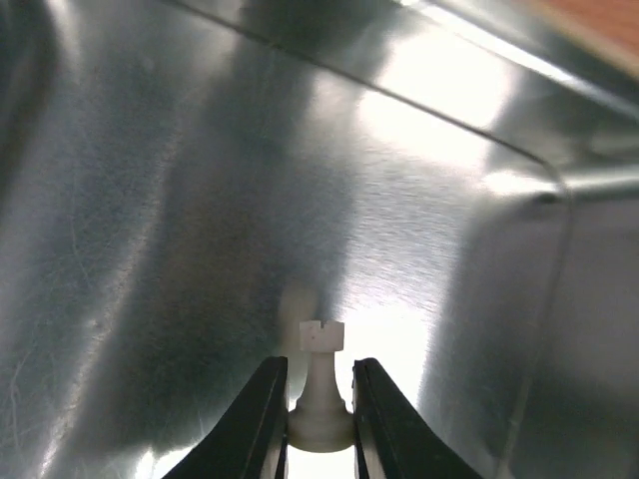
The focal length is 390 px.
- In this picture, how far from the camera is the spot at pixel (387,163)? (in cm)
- roughly 11.8 cm
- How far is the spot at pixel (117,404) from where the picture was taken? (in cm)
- roughly 10.4 cm
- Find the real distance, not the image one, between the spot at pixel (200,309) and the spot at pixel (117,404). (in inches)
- roughly 1.3 in
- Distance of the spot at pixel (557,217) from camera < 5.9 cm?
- no
